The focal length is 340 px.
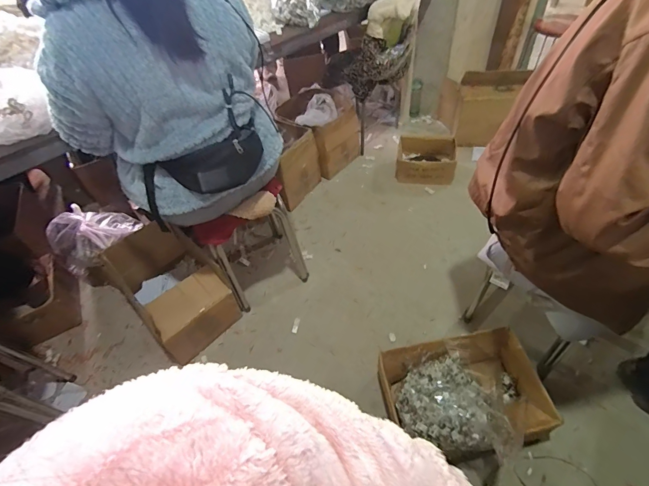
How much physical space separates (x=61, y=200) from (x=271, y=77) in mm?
1599

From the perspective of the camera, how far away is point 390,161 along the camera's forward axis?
6.185 ft

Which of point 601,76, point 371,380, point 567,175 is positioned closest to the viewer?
point 601,76

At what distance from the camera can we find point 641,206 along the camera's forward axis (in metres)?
0.459

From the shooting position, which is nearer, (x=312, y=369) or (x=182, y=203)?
(x=182, y=203)

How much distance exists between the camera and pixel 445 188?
1722 mm

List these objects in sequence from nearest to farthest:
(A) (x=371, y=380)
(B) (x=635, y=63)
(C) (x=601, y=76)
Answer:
(B) (x=635, y=63) → (C) (x=601, y=76) → (A) (x=371, y=380)

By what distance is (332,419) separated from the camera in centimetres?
23.7

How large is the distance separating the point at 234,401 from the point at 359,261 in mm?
1286

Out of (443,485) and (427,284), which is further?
(427,284)

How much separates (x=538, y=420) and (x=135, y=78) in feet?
4.142

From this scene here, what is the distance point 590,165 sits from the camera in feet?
1.644

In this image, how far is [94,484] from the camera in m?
0.135

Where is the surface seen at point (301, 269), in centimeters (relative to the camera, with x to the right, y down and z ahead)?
(-9.3, 10.8, 141.7)

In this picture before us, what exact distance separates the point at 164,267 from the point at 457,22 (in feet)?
6.130

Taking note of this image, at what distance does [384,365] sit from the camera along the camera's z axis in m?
1.066

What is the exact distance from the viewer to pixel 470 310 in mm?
1222

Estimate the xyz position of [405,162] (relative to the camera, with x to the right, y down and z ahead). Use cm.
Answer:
(41.4, -41.1, 176.3)

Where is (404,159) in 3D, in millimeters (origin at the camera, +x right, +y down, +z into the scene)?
(413, -432, 1787)

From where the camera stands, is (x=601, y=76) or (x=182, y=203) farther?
(x=182, y=203)

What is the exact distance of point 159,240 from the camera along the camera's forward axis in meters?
1.283

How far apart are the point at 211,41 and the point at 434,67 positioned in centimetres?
157.1
